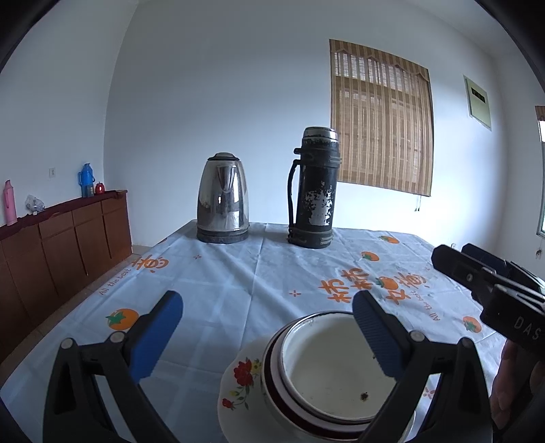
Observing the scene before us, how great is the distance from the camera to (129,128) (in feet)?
5.737

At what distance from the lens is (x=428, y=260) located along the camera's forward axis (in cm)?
49.8

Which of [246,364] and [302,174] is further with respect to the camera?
[302,174]

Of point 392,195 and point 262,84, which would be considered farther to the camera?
point 392,195

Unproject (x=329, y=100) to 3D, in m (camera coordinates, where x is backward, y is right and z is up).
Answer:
(-1.529, 0.565, 1.188)

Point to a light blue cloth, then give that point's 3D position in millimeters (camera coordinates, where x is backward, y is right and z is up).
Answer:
(238, 273), at (-417, -56, -82)

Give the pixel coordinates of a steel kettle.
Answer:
[223, 198]

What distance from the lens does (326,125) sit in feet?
5.295

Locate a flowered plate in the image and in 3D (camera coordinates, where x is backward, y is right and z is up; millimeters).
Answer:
[238,375], at (-153, -24, -126)

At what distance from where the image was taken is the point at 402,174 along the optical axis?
167.5 cm

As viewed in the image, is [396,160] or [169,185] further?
[169,185]

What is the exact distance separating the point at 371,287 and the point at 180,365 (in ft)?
1.193

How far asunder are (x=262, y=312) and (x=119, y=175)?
2.508 m

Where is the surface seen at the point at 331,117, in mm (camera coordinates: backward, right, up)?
(-1602, 586, 1037)

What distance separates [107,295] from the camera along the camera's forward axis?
0.918 feet

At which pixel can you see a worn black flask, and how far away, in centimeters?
[315, 187], 52.5 centimeters

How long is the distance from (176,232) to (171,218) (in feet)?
5.125

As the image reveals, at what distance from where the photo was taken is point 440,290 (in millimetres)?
339

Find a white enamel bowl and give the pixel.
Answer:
[327, 368]

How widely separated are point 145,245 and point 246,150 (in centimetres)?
158.4

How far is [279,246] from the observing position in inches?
22.28

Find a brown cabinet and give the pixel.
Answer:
[61,232]

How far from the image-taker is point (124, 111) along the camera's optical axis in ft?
5.531
